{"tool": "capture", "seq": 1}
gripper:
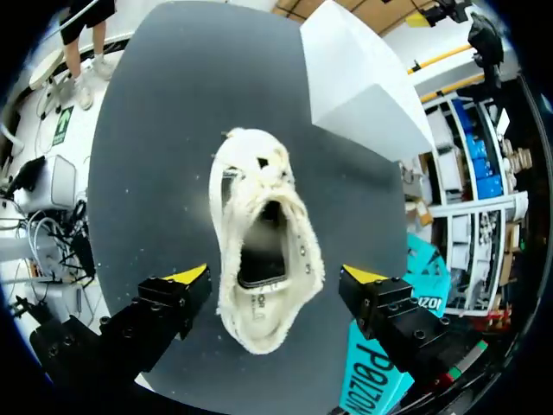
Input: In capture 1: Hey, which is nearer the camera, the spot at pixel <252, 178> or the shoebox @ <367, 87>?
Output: The spot at pixel <252, 178>
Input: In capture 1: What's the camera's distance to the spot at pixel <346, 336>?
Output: Roughly 0.292 metres
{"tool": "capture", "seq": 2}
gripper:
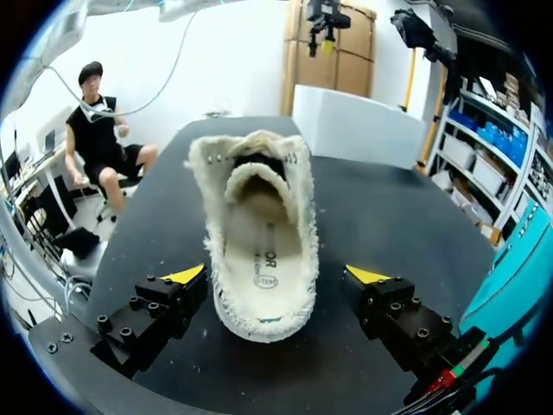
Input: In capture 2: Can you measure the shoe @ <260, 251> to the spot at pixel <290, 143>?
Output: Roughly 0.092 metres
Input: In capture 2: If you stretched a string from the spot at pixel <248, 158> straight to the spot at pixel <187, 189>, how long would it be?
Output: Roughly 0.114 metres
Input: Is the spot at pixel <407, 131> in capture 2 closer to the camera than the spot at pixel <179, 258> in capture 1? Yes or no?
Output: No
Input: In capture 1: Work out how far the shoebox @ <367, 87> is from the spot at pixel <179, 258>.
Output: Roughly 0.317 metres
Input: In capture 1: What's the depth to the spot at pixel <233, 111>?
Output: Roughly 0.228 metres
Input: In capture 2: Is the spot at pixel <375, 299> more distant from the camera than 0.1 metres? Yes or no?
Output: No
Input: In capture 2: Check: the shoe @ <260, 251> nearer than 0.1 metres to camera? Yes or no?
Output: No
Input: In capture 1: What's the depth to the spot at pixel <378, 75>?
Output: Roughly 0.174 metres
